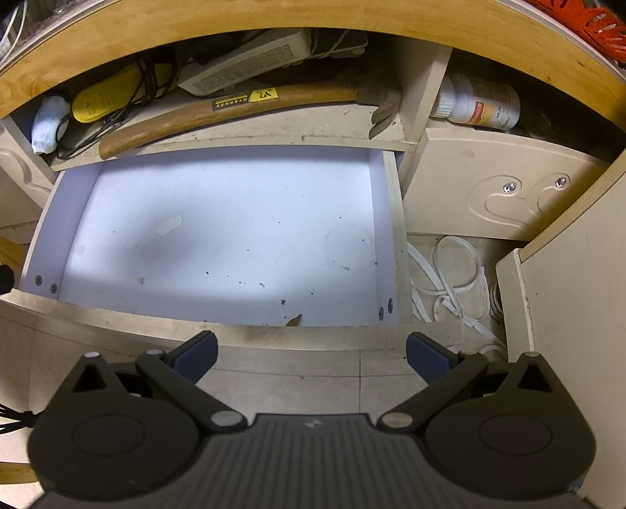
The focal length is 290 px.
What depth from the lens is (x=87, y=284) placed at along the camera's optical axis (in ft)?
0.90

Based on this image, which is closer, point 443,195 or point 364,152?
point 443,195

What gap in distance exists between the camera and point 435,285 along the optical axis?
37.8cm

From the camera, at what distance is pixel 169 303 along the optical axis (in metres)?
0.27

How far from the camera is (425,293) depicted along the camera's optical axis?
374 mm

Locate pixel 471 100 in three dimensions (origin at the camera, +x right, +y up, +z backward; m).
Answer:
(0.155, 0.160, -0.218)

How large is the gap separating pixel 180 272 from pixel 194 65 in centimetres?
22.5

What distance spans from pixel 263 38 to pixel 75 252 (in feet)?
1.11

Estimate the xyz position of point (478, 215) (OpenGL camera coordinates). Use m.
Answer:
(0.194, 0.059, -0.298)

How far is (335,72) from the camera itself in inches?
10.22

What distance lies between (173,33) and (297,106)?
151 millimetres

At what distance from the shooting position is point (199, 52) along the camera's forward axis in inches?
8.59

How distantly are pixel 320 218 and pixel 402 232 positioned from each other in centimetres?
10.3

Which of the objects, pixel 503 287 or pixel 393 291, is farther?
pixel 503 287

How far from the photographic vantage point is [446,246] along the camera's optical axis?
40.0cm

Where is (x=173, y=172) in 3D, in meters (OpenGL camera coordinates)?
(-0.178, 0.119, -0.330)

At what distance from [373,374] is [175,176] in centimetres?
35.0

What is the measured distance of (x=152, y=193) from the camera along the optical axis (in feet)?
1.05

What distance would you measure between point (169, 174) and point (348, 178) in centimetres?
22.6

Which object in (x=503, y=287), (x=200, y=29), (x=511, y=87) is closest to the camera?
(x=200, y=29)

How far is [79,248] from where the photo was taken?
29.1 centimetres

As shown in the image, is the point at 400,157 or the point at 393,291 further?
the point at 400,157

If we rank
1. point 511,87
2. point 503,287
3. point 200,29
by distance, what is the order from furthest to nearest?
point 503,287 > point 511,87 > point 200,29
